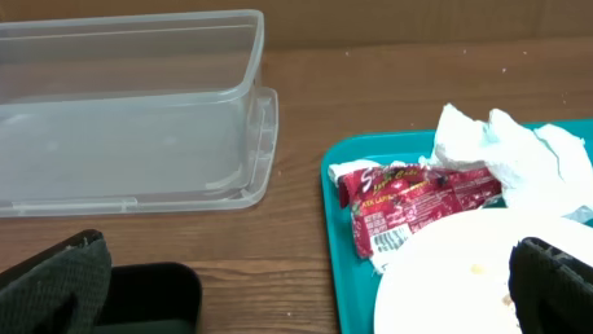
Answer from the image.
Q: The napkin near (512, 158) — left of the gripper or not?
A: no
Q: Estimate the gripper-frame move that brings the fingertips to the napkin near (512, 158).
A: 151 millimetres to the right, 103 millimetres down, 197 millimetres forward
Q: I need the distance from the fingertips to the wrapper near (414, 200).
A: approx. 219 millimetres
